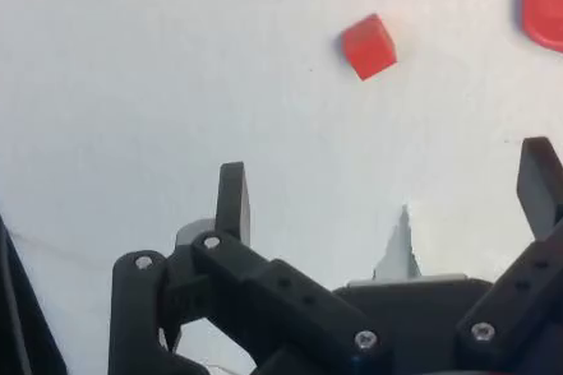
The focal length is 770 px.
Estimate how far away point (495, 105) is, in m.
0.613
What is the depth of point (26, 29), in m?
0.590
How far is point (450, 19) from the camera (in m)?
0.565
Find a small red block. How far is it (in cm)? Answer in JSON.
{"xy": [368, 46], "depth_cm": 55.6}
